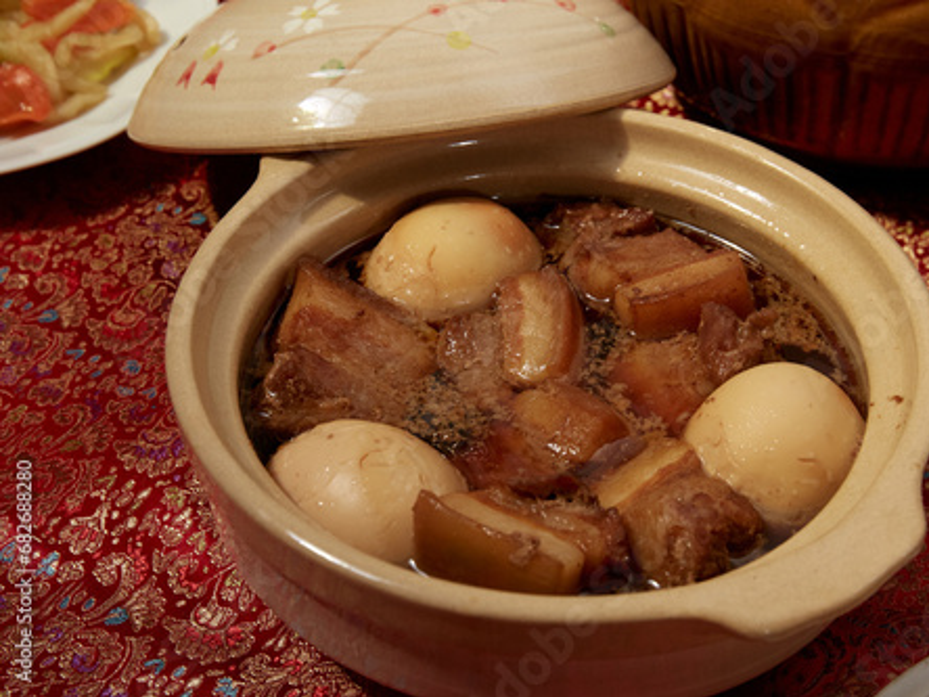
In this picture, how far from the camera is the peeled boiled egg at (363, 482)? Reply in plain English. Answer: The distance from the camera to the peeled boiled egg at (363, 482) is 0.387 meters.
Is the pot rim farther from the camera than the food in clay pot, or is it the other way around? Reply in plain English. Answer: Of the pot rim and the food in clay pot, the one with the larger depth is the food in clay pot.
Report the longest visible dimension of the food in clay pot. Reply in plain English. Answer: The estimate for the length of the food in clay pot is 0.183 meters.
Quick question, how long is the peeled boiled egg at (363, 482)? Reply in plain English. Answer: End to end, the peeled boiled egg at (363, 482) spans about 0.052 meters.
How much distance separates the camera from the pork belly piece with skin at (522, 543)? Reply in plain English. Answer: From the viewpoint of this photo, the pork belly piece with skin at (522, 543) is 0.365 meters away.
